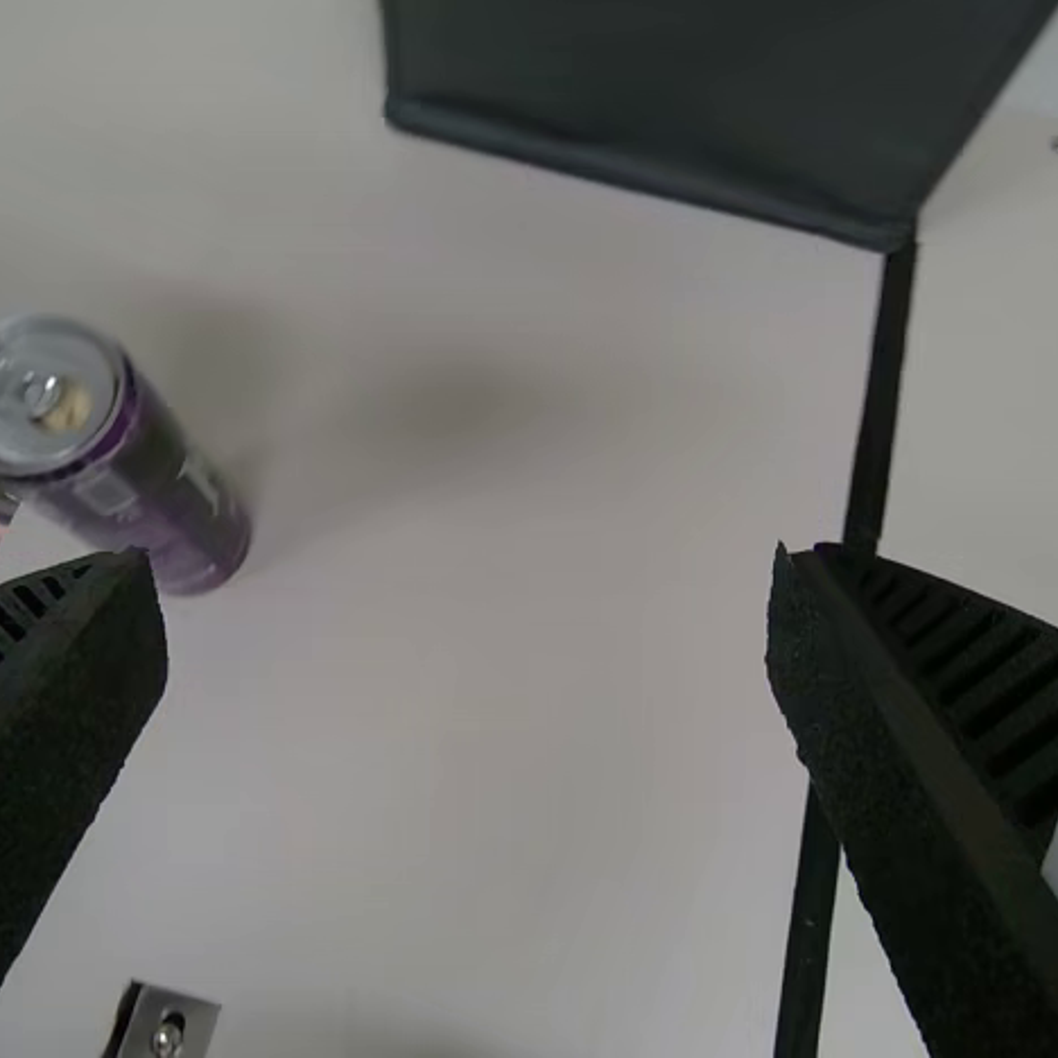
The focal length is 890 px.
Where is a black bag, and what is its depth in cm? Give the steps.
Location: (688, 84)
Endpoints: (385, 113), (984, 113)
Span in pixels = 984 - 385 = 599 px
True span ≈ 30.1 cm
Distance = focal length * true span / span in pixels = 890 * 30.1 / 599 = 44.7 cm
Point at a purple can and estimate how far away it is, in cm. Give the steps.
Location: (159, 498)
Endpoints: (61, 526), (148, 383)
Span in pixels = sqrt((148 - 61)^2 + (526 - 383)^2) = 167 px
True span ≈ 5.7 cm
Distance = focal length * true span / span in pixels = 890 * 5.7 / 167 = 30.4 cm
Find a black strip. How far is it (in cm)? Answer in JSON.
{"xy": [880, 403], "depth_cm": 45.3}
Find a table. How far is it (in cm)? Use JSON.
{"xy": [484, 742], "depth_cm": 38.7}
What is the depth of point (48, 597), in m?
0.099
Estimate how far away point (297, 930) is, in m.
0.359
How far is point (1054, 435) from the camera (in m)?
0.453
